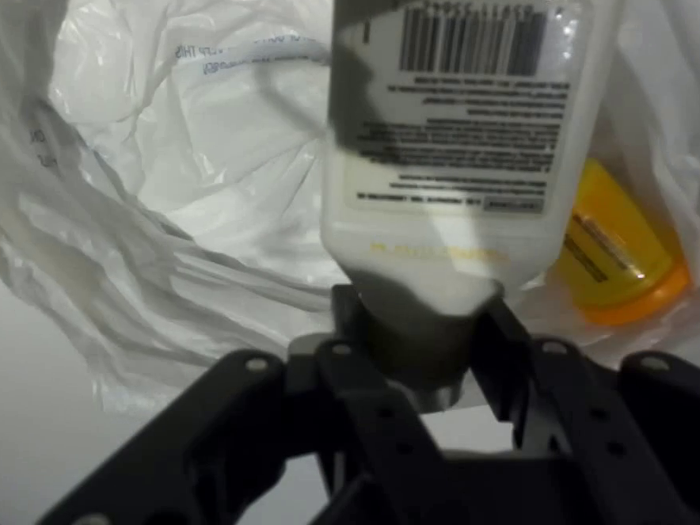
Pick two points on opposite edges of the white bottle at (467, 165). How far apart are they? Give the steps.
Physical span ~ 5.4 cm
Opposite edges: (324, 156), (580, 173)
Apparent span = sqrt((580 - 324)**2 + (173 - 156)**2) = 257 px
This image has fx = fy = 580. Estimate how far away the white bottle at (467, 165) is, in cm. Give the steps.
Depth = focal length * physical span / apparent span = 580 * 5.4 / 257 = 12.2 cm
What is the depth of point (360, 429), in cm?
9.3
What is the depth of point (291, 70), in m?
0.243
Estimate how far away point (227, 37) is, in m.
0.240
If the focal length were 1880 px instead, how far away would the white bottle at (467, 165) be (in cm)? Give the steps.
Depth = focal length * physical span / apparent span = 1880 * 5.4 / 257 = 39.5 cm
